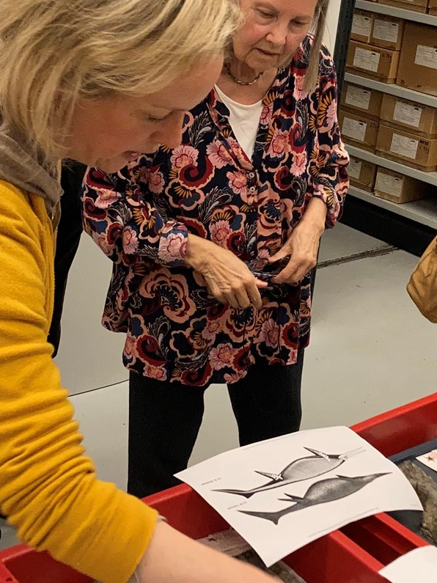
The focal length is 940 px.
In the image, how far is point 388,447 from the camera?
165 centimetres

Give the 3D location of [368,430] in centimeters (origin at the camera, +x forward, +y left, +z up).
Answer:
(159, -25, -23)

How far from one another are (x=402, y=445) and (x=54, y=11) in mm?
1076

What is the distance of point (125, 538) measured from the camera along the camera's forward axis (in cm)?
91

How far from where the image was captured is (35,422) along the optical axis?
88 cm

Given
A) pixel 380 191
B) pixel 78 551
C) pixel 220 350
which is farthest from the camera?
pixel 380 191

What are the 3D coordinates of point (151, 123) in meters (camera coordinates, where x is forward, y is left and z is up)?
(0.97, 0.07, 0.17)

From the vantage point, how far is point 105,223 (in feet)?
5.84

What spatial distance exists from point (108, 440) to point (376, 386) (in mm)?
1040

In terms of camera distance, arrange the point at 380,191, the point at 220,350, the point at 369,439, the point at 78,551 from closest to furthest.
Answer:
the point at 78,551 → the point at 369,439 → the point at 220,350 → the point at 380,191

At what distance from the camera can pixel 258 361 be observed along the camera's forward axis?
2032 mm

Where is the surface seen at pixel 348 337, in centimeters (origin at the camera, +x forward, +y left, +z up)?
(384, -53, -19)

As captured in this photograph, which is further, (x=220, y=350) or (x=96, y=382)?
(x=96, y=382)

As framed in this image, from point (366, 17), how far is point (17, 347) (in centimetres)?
432

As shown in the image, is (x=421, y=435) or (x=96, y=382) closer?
(x=421, y=435)

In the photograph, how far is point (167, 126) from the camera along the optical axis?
1.00 meters

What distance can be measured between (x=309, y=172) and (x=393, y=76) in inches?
116

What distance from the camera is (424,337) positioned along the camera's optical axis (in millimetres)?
3896

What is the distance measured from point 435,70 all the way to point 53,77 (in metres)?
3.93

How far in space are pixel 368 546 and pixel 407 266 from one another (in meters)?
3.40

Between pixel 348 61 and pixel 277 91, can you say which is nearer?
pixel 277 91

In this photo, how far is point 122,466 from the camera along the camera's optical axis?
2.86 metres

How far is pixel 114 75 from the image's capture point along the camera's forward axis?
884 millimetres
